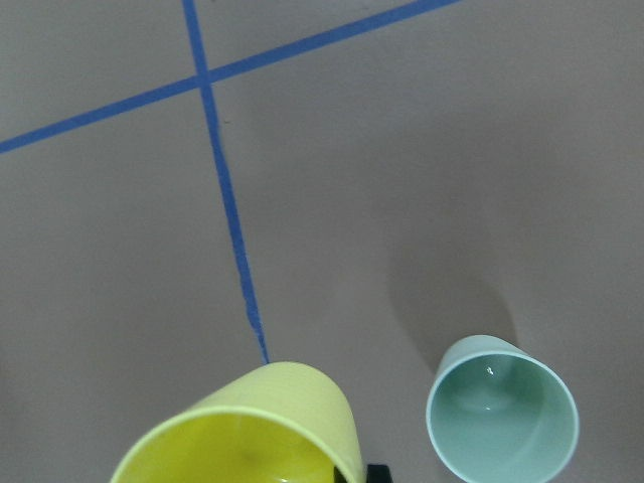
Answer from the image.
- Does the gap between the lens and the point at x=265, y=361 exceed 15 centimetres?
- yep
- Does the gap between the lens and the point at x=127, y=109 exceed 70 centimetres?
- nope
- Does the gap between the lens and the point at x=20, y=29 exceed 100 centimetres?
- nope
